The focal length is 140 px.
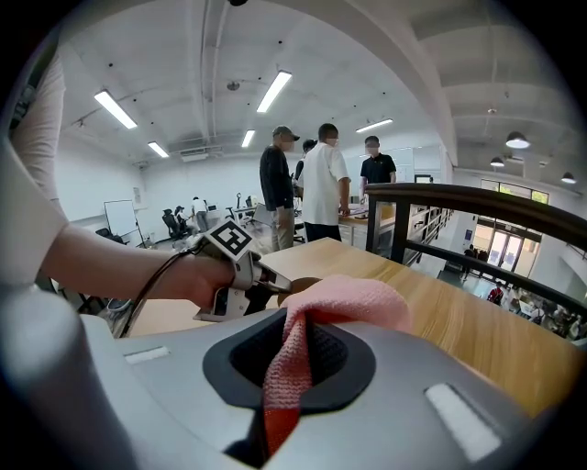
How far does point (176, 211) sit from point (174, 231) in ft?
2.287

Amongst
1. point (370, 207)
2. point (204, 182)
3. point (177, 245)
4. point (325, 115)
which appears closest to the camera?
point (370, 207)

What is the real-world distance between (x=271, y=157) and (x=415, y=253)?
1952 millimetres

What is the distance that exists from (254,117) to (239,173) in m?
2.178

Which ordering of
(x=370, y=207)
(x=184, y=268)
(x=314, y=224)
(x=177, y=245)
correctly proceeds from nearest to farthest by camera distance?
1. (x=184, y=268)
2. (x=370, y=207)
3. (x=314, y=224)
4. (x=177, y=245)

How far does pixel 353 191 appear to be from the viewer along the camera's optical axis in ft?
18.384

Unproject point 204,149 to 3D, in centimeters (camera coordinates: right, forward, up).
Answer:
(-322.9, 404.6, 325.9)

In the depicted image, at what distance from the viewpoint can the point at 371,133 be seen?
160.04 inches

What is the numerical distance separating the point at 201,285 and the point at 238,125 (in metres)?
5.623

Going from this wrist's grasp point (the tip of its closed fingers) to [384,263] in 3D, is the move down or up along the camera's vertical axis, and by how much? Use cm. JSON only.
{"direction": "down", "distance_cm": 3.4}

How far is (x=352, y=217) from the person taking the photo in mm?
1140

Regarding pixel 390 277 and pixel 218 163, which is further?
pixel 218 163

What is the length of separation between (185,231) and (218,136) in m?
3.656

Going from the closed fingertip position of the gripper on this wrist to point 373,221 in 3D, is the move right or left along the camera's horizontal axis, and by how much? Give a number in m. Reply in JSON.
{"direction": "right", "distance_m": 0.399}

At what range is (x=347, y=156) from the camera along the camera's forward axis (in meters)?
5.277

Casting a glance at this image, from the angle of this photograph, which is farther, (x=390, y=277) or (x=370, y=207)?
(x=370, y=207)

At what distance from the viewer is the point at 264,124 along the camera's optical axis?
13.469 feet

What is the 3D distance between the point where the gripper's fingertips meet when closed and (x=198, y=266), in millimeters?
133

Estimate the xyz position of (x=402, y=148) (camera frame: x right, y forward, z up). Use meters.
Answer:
(3.703, 3.476, 3.051)

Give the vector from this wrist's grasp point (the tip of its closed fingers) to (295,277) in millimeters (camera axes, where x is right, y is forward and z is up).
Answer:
(17, 309, -67)

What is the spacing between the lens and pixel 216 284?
17.2cm

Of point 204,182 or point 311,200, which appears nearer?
point 311,200

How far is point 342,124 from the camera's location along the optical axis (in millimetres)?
4503

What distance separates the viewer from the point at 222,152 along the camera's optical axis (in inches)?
176.80

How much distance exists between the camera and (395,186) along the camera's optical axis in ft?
1.541

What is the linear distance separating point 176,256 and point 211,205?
18.935 ft

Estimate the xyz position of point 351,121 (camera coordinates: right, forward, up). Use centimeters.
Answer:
(226.9, 416.3, 448.7)
